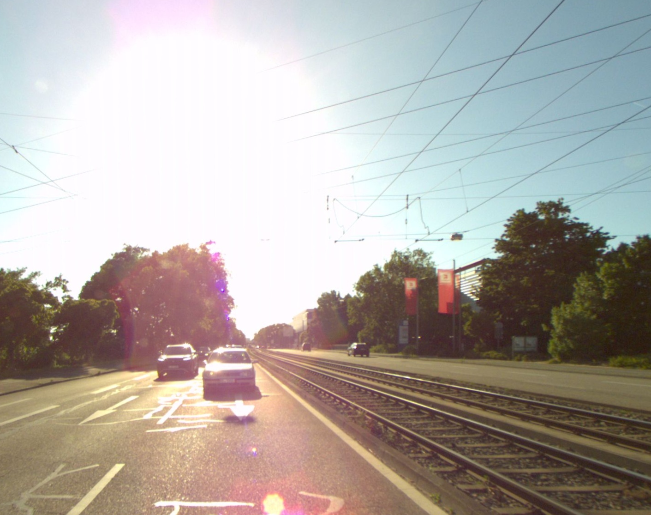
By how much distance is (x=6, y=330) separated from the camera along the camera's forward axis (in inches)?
733

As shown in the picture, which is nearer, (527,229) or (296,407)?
(296,407)

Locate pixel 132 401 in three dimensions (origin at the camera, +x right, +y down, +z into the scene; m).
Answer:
(-5.83, 4.21, 11.27)

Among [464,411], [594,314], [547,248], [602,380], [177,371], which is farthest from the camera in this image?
[547,248]

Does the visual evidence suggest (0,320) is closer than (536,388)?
No

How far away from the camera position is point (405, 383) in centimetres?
1791

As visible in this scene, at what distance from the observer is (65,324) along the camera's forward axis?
26607mm

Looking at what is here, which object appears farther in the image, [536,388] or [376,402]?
[536,388]

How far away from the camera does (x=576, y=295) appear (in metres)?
34.7

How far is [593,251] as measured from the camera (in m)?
41.0

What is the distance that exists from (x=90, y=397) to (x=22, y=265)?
40159 mm

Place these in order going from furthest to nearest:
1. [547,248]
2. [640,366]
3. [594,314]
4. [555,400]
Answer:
[547,248] > [594,314] > [640,366] > [555,400]

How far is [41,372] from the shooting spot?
2038 cm

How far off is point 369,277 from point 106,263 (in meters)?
43.4

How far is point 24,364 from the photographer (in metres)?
24.2

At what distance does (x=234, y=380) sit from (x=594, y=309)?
93.1ft

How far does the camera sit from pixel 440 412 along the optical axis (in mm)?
10431

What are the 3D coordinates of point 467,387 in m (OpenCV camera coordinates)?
(4.82, 4.62, 15.63)

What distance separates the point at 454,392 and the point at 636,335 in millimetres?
25260

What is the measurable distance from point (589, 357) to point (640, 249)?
26.2ft

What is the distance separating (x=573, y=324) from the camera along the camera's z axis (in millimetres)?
30826

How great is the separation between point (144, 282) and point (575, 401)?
151 ft

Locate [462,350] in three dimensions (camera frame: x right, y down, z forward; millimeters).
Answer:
(12787, 9265, 43708)
